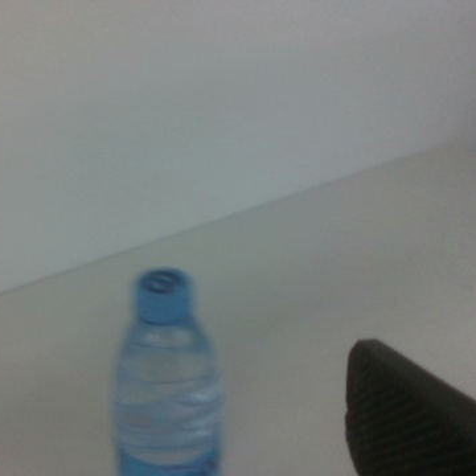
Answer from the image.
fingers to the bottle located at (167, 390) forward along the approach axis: 0.173 metres.
